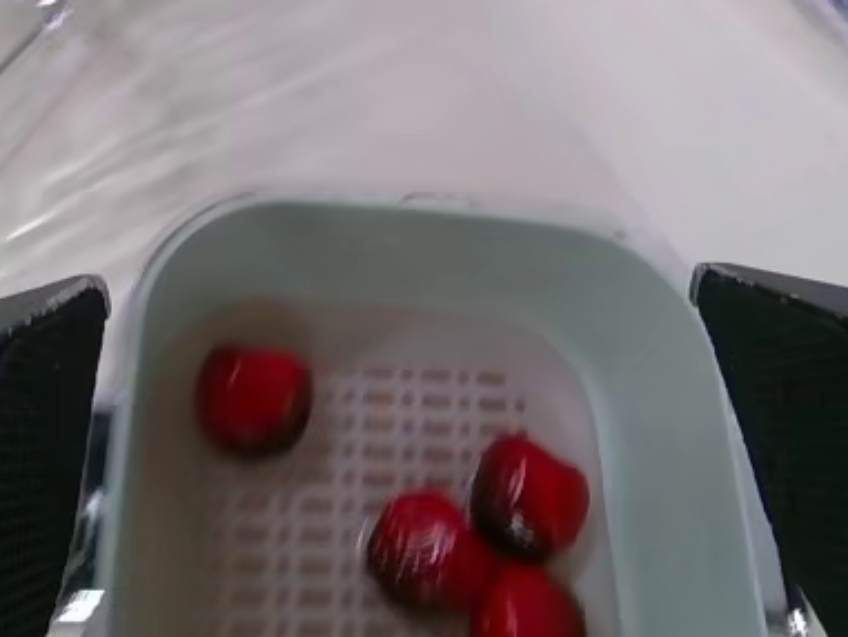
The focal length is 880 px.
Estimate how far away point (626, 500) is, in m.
0.248
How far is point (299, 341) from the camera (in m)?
0.262
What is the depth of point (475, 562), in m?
0.231
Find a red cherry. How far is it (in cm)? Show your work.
Location: (528, 626)
Endpoints: (470, 631), (584, 631)
Apparent size = 584 - 470 = 114 px
Real size ≈ 3.0 cm
Distance from the camera = focal length × real size / apparent size = 880 × 3.0 / 114 = 23.2 cm
